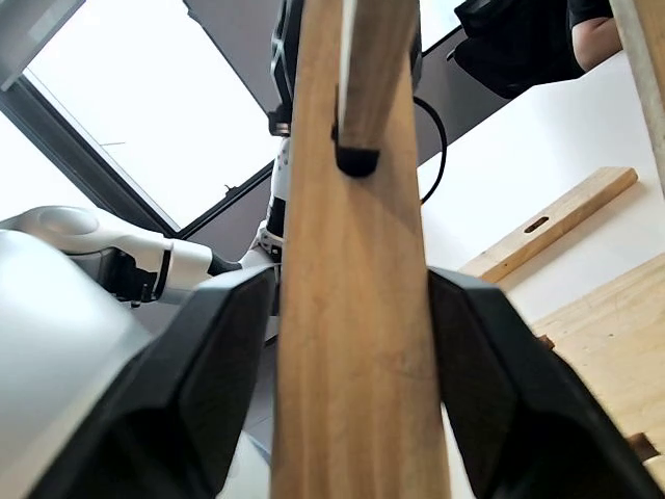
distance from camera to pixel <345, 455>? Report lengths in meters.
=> 0.072m
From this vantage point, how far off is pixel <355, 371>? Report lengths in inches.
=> 3.1in
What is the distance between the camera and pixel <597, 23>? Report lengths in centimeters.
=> 68.8cm
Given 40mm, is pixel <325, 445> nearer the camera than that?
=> No
